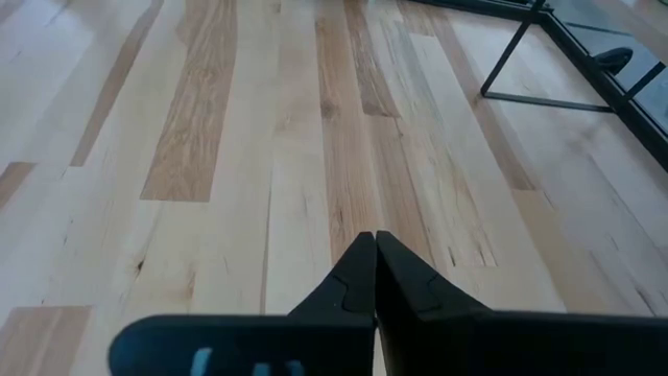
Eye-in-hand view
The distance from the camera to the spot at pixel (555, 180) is thirteen inches.
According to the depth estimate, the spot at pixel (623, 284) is eleven inches from the camera.
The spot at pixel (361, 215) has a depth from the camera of ten inches.
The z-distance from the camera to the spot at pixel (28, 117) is ten inches.
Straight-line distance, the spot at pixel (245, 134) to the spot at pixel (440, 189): seven inches.
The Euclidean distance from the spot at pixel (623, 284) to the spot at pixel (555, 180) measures four inches.
